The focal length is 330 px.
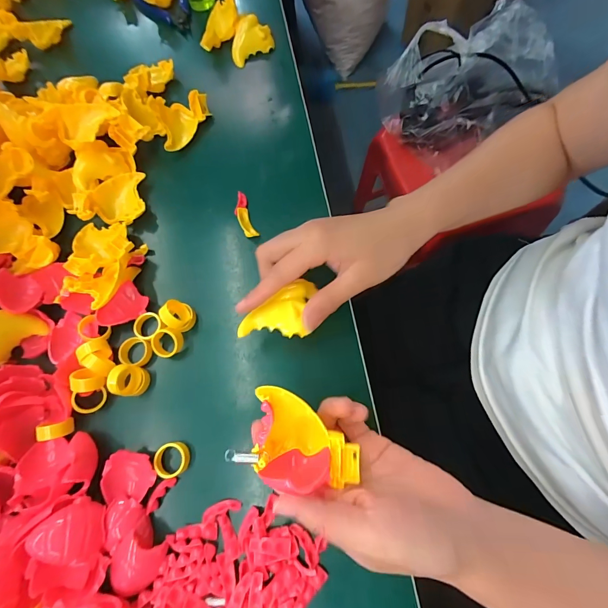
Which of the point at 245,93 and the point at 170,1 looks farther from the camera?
the point at 170,1

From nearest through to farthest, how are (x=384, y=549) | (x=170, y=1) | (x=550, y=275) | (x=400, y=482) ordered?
(x=384, y=549), (x=400, y=482), (x=550, y=275), (x=170, y=1)

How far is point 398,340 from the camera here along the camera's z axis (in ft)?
1.39

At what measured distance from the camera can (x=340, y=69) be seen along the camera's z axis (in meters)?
1.31

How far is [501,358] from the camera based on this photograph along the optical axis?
318 mm

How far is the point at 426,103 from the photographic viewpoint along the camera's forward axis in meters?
0.56

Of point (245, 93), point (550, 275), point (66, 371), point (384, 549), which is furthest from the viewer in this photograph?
point (245, 93)

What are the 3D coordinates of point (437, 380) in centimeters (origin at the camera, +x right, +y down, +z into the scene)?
(15.8, 9.1, 39.9)

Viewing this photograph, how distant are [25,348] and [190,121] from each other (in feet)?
0.96

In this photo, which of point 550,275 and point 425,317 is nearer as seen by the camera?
point 550,275

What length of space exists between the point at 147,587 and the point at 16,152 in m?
0.39

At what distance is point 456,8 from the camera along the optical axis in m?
1.30

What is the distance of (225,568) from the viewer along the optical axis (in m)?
0.24

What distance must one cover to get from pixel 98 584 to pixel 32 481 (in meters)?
0.09

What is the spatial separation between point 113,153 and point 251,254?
19.7 centimetres

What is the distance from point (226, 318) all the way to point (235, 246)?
74mm

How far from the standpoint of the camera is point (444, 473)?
0.716ft

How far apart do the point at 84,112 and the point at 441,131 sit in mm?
546

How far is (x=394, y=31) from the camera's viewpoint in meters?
1.33

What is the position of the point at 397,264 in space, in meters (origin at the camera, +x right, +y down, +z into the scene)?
(0.070, -0.030, 0.249)

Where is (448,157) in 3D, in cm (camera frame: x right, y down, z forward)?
(27.4, -27.9, 63.1)

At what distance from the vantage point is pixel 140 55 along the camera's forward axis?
0.46m

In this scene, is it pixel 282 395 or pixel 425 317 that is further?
pixel 425 317
